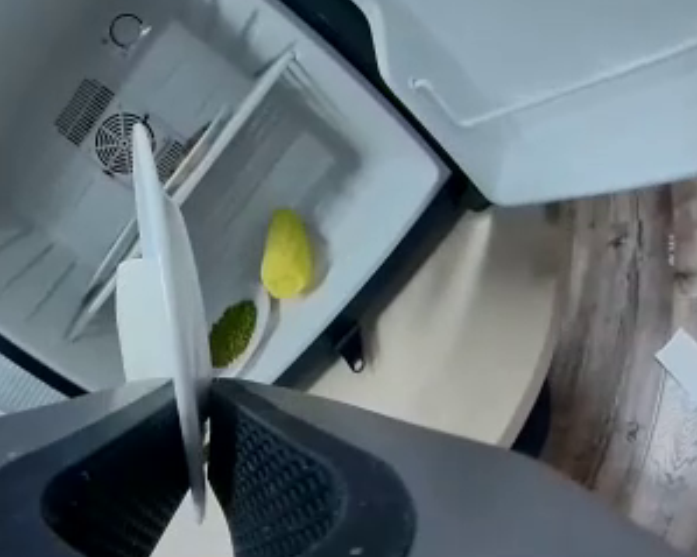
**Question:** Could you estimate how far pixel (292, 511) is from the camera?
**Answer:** 75mm

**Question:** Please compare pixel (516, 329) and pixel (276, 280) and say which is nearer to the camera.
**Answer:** pixel (516, 329)

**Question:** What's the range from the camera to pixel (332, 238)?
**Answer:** 403mm

